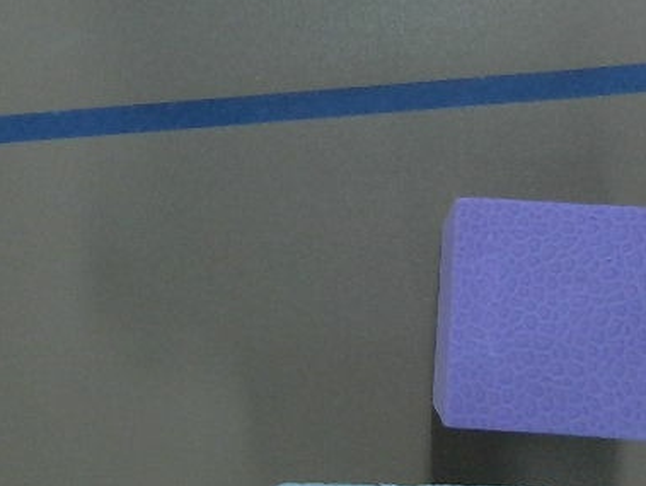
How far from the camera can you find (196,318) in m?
0.271

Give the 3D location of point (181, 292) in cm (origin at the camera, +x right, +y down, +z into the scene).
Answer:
(-4.8, 1.7, 27.2)

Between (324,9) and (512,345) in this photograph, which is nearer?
(512,345)

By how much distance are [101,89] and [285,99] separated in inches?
2.58

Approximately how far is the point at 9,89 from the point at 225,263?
10.0 cm

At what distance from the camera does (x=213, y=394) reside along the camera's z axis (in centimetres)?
26.8

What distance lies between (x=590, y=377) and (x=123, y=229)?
6.39 inches

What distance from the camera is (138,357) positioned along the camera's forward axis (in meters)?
0.271

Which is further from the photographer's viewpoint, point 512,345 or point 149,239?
point 149,239

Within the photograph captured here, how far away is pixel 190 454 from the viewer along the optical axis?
0.876 ft

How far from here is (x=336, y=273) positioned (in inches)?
10.55

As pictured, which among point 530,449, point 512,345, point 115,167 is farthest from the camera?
point 115,167

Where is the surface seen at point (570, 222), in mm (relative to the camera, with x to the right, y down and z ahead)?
(65, -5, 204)

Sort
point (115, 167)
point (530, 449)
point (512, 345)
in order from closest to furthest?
point (512, 345) → point (530, 449) → point (115, 167)

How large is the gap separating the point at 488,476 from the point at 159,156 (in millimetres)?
156

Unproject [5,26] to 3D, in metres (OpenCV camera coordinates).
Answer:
(-0.113, -0.078, 0.286)

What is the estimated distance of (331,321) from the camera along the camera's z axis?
267 mm

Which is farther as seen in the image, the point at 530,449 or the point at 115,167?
the point at 115,167

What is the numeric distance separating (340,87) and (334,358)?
93 millimetres

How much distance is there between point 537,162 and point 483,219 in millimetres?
70

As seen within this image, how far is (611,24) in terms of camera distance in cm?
26.7

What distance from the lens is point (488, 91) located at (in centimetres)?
26.9

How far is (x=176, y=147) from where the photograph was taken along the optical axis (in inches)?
10.89
